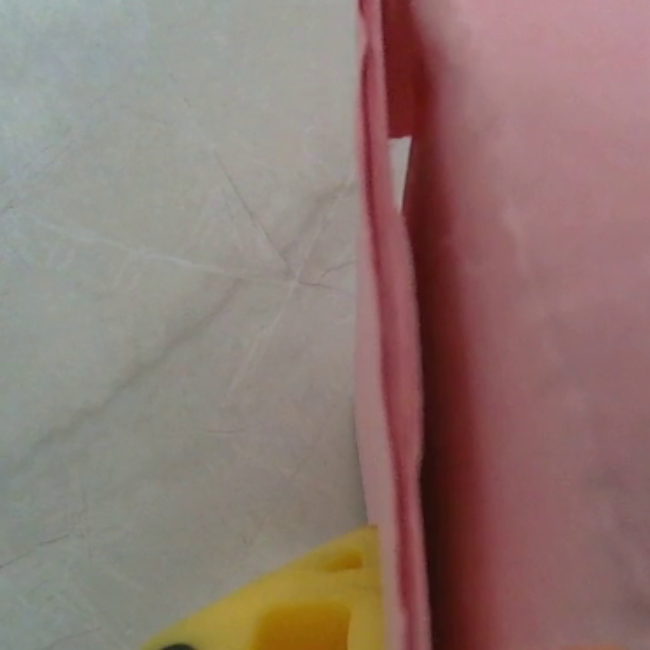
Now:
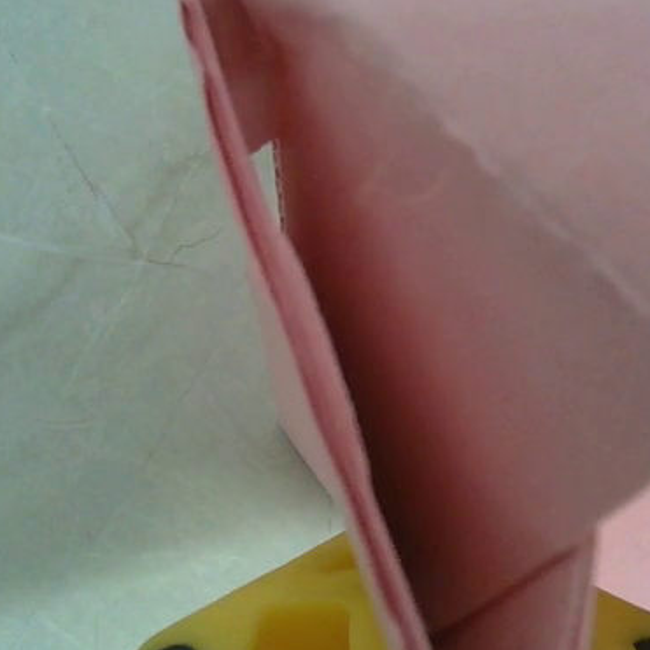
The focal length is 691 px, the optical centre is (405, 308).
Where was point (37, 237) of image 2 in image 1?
[204, 259]
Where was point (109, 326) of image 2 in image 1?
[265, 342]
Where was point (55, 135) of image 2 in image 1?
[220, 169]
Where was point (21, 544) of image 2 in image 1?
[184, 546]
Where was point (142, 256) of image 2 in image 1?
[295, 278]
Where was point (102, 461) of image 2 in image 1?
[257, 470]
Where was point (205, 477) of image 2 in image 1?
[351, 489]
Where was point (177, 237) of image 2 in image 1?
[326, 260]
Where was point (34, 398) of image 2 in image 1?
[198, 407]
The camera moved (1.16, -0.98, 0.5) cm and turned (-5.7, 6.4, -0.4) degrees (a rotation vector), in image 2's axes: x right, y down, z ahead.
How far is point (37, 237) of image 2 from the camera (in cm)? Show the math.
In image 1: (204, 259)
Lens distortion: small
With the camera's turn undone = (204, 259) rotated by (5.7, -6.4, 0.4) degrees = (115, 184)
Disparity in x = 115 − 37 = 78 px
Pixels from centre = 115 − 405 = -290 px
Depth = (focal length × move right − pixels from centre × move ahead) ÷ disparity = (691 × 1.16 − (-290) × 0.5) ÷ 78 = (801.56 − (-145)) ÷ 78 = 946.56 ÷ 78 = 12.1 cm
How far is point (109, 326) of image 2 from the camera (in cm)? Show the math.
In image 1: (265, 342)
Lens distortion: small
With the camera's turn undone = (265, 342) rotated by (5.7, -6.4, 0.4) degrees = (182, 272)
Disparity in x = 182 − 109 = 73 px
Pixels from centre = 182 − 405 = -223 px
Depth = (focal length × move right − pixels from centre × move ahead) ÷ disparity = (691 × 1.16 − (-223) × 0.5) ÷ 73 = (801.56 − (-111.5)) ÷ 73 = 913.06 ÷ 73 = 12.5 cm
